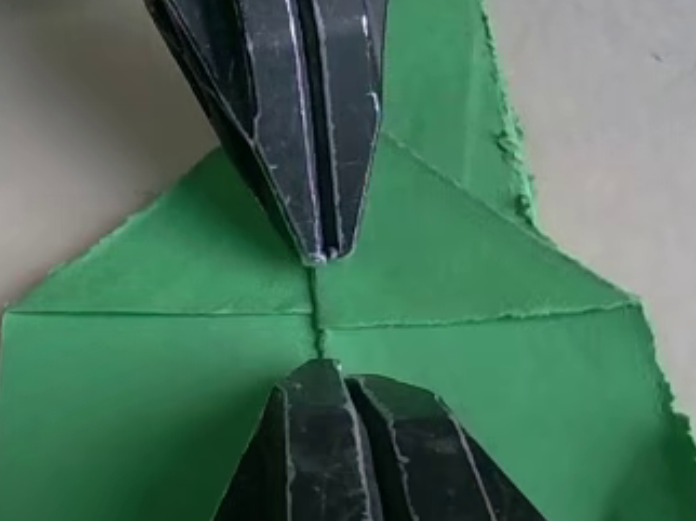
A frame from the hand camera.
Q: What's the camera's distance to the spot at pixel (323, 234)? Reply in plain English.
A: The z-distance from the camera to the spot at pixel (323, 234) is 0.110m.
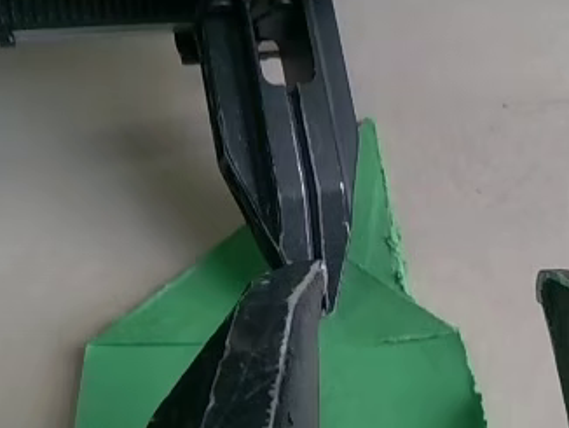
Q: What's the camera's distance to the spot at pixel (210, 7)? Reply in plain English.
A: The z-distance from the camera to the spot at pixel (210, 7) is 0.155m.
